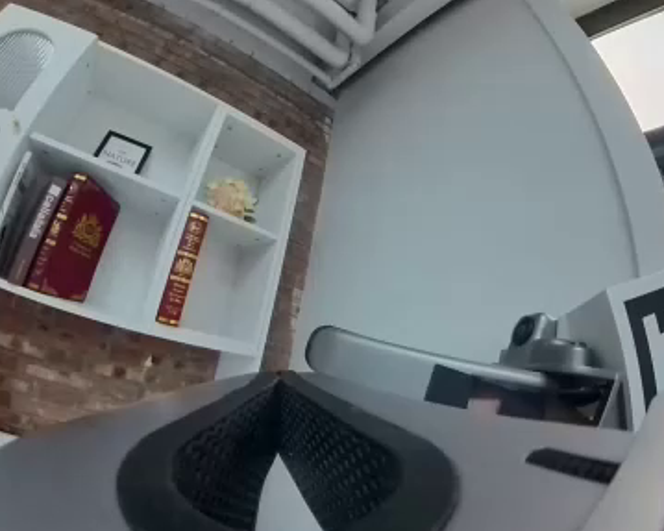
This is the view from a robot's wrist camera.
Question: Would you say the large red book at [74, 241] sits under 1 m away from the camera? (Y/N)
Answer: Y

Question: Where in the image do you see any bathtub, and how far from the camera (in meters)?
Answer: not in view

